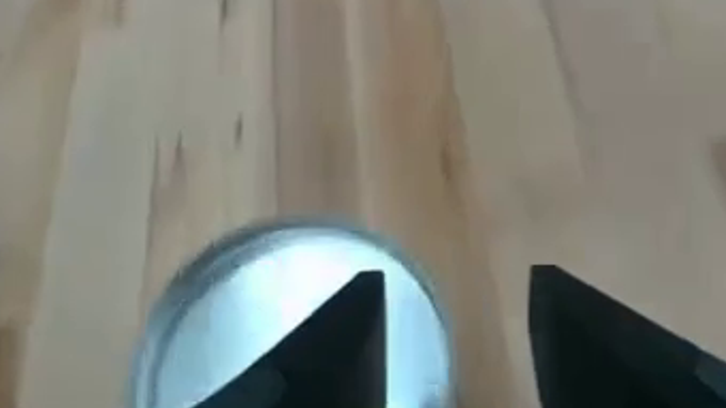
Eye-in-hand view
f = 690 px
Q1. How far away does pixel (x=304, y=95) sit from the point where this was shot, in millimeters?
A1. In this image, the depth of pixel (x=304, y=95) is roughly 302 mm.

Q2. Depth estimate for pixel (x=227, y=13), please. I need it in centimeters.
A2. Looking through the camera, pixel (x=227, y=13) is about 33.5 cm away.

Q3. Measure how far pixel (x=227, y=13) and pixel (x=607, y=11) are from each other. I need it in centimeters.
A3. The vector from pixel (x=227, y=13) to pixel (x=607, y=11) has a length of 17.7 cm.

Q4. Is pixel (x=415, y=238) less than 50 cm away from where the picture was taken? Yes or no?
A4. Yes.

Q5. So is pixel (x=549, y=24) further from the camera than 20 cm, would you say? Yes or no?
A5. Yes.

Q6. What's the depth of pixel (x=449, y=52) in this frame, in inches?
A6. The z-distance from the camera to pixel (x=449, y=52) is 11.8 in.

